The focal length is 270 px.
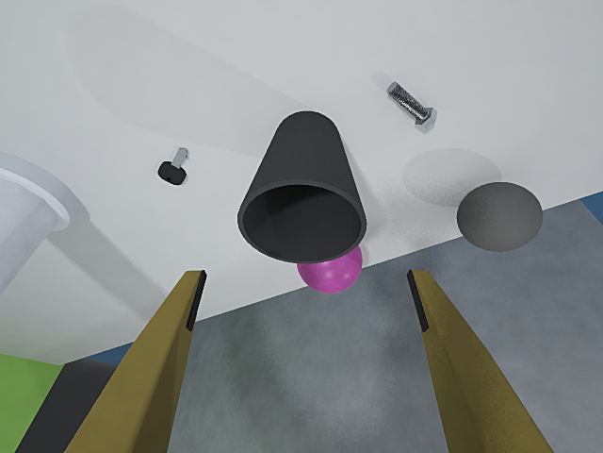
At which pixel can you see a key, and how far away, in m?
(173,168), 0.230 m

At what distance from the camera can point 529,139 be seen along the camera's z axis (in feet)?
0.643

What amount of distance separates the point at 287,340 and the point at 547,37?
0.779 m

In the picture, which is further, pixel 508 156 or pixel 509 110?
pixel 508 156

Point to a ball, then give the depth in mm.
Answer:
(333, 273), 239 mm

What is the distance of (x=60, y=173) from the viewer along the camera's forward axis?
0.804ft

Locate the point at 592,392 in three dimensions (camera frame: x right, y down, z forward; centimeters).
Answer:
(41.2, 23.5, 37.9)

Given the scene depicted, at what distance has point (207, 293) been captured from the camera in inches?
16.70

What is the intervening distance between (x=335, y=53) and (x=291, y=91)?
35 mm

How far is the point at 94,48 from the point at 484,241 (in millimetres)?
300

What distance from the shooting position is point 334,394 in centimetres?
60.4

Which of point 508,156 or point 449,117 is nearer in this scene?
point 449,117

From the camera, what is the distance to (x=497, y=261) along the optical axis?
0.543 meters

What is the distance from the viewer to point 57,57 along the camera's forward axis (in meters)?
0.170

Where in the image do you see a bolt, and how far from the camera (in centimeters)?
(413,106), 17.3 centimeters

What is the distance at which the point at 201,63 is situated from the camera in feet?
0.553

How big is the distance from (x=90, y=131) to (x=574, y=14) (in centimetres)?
32.0

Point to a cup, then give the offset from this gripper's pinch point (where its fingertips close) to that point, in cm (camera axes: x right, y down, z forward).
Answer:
(303, 209), offset (0.0, -3.1, 9.4)

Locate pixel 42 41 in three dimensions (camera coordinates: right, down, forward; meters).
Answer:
(-0.158, -0.113, 0.163)

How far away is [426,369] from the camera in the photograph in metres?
0.519

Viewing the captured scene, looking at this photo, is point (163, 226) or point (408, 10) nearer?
point (408, 10)
